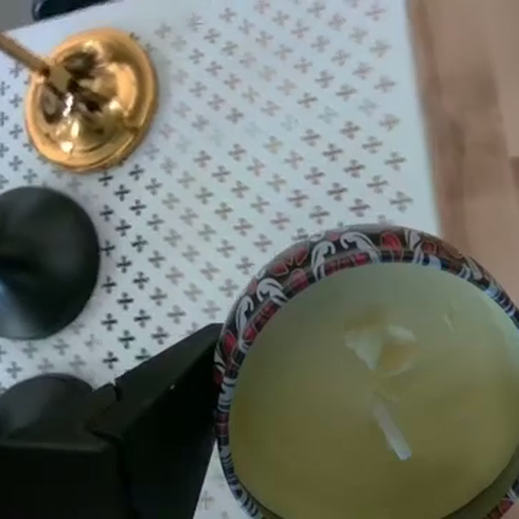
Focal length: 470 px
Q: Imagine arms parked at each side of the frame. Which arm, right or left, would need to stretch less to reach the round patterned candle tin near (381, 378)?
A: right
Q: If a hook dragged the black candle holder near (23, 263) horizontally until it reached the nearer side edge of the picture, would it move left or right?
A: left
